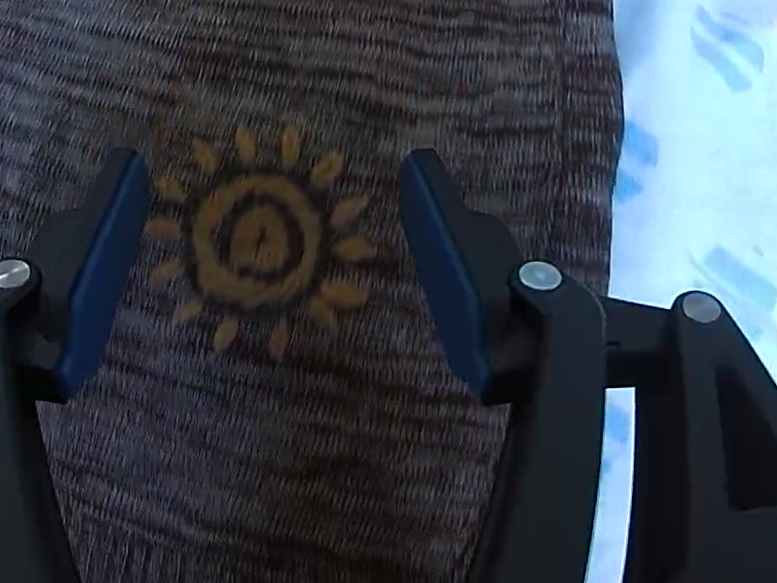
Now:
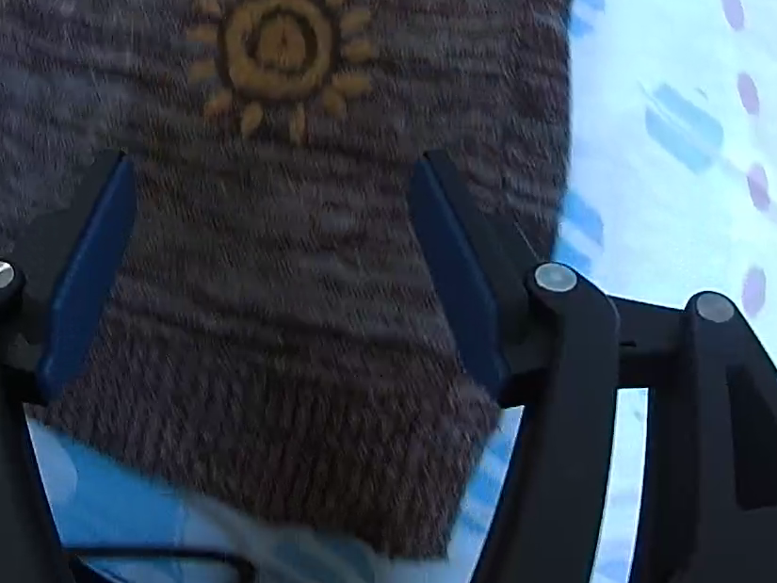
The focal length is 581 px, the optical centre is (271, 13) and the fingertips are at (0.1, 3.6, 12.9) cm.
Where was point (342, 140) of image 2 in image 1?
[331, 360]
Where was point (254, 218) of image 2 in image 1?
[233, 436]
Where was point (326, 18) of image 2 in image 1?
[312, 205]
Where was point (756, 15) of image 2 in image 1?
out of view
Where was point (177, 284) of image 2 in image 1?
[155, 496]
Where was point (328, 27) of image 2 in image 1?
[315, 217]
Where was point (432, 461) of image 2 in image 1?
out of view
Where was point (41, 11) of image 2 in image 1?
out of view
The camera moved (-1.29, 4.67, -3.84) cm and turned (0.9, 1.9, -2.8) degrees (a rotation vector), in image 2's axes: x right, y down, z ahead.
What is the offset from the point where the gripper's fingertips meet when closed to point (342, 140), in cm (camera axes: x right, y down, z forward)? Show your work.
Match in image 1: (331, 360)
Lens distortion: too large to triangulate
Estimated depth ≈ 15.2 cm
Right of the camera = (x - centre x) * depth / focal length = (342 - 271) * 15.2 / 581 = 1.9 cm
Down from the camera = (y - centre y) * depth / focal length = (140 - 13) * 15.2 / 581 = 3.3 cm
Offset = (right, down, depth) - fingertips = (1.9, 3.3, 15.2) - (0.1, 3.6, 12.9) = (1.8, -0.3, 2.3) cm
Between the fingers? no
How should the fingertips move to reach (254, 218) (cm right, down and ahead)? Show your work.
Match in image 1: (233, 436)
Lens distortion: too large to triangulate
Estimated depth ≈ 14.4 cm
Right of the camera ≈ -0.4 cm
Down from the camera ≈ 5.3 cm
Offset = (right, down, depth) - fingertips = (-0.4, 5.3, 14.4) - (0.1, 3.6, 12.9) = (-0.5, 1.7, 1.5) cm
Between the fingers? no
